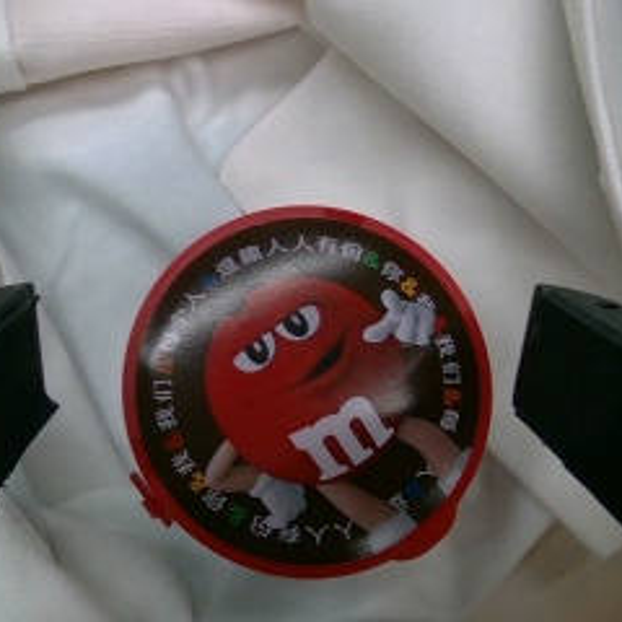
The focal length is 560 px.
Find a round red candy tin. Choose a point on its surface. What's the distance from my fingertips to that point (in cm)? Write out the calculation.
Where the fingertips would meet: pixel (294, 321), depth: about 11.2 cm
Round red candy tin: pixel (309, 382), depth: about 9.5 cm
Forward = object depth - fingertip depth = 9.5 - 11.2 = -1.7 cm
Right of the fingertips: about 0.1 cm
Down from the fingertips: about 1.0 cm
Distance = sqrt(forward^2 + right^2 + down^2) = sqrt((-1.7)^2 + 0.1^2 + 1.0^2) = 2.0 cm
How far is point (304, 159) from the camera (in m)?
0.179
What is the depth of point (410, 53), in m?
0.146
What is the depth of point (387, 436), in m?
0.094
